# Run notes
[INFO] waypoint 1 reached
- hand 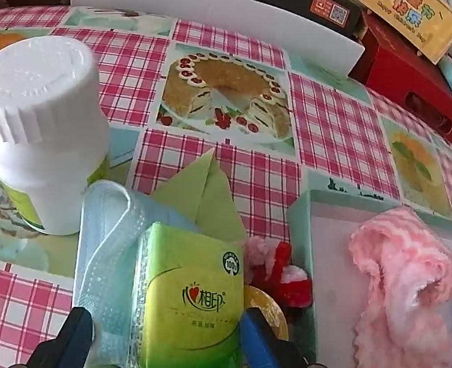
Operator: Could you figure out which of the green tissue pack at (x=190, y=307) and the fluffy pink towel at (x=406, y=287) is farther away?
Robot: fluffy pink towel
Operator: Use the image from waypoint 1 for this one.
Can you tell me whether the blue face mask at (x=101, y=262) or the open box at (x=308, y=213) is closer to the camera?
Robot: blue face mask
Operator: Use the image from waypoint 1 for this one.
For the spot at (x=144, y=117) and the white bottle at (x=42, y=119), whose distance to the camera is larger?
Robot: spot at (x=144, y=117)
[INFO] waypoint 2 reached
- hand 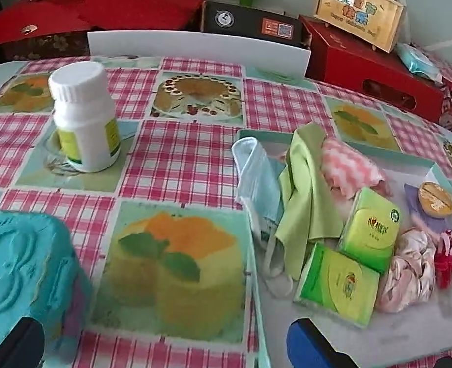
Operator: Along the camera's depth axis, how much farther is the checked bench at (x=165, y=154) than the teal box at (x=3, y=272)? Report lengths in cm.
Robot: 19.5
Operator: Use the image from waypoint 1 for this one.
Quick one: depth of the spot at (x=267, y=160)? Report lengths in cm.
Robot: 22.9
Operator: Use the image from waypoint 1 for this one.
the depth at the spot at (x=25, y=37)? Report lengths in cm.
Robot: 23.2
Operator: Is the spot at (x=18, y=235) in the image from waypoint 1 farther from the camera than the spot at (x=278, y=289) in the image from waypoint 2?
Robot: No.
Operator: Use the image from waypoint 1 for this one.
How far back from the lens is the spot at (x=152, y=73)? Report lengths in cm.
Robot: 24.5
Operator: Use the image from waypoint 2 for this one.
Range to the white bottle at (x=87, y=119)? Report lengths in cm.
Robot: 23.3
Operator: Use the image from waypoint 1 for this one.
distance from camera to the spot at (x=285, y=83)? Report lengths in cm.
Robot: 28.9
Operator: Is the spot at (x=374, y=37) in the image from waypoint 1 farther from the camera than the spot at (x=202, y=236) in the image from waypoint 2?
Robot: Yes.
